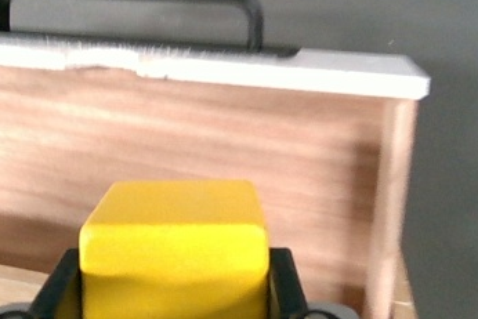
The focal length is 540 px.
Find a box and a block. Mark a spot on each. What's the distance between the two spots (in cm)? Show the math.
Box: at (8, 134), depth ≈ 37.9 cm
Block: at (174, 252), depth ≈ 14.1 cm
Offset across the image ≈ 13.0 cm
Depth offset = 37.9 - 14.1 = 23.8 cm
Total distance = √(offset across the image² + depth offset²) = √(13.0² + 23.8²) = 27.1 cm
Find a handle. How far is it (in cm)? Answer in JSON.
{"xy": [254, 37], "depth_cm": 33.5}
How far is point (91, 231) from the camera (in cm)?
14.1
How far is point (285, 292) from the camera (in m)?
0.133
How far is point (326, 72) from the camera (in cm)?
28.0
